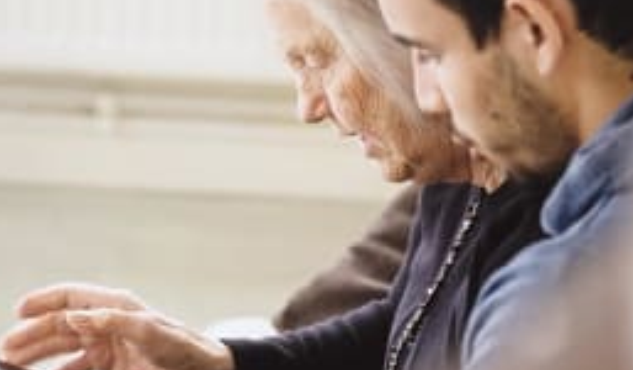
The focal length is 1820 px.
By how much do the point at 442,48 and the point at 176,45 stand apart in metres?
2.07

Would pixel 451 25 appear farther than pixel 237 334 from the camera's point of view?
No

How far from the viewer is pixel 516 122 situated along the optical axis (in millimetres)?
1191

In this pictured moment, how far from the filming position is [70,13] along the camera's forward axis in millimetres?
3241

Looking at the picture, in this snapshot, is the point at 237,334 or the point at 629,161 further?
the point at 237,334

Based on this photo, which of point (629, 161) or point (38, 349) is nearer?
point (629, 161)

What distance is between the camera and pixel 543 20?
3.75 feet

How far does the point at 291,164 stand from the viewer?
341 centimetres

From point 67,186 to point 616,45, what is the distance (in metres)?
2.38

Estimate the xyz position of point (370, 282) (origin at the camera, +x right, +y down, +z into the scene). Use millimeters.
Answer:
(58, 105, 1967)

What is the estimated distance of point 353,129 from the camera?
1.58 metres

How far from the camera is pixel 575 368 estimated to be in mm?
417

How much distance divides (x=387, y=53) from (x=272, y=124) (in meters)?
1.86

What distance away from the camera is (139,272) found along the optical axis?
10.2 ft

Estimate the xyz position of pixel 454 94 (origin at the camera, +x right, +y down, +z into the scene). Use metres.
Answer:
(0.09, -0.06, 1.20)

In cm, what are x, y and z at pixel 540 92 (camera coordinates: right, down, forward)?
(14, -6, 118)

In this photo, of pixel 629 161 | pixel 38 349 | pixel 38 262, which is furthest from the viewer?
pixel 38 262

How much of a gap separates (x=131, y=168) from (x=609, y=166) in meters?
2.41

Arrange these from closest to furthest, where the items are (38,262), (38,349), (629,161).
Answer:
(629,161)
(38,349)
(38,262)

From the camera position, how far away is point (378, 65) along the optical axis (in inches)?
60.4

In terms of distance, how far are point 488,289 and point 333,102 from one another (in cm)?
41

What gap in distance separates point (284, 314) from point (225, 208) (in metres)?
1.35

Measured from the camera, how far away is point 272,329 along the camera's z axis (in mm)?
1904
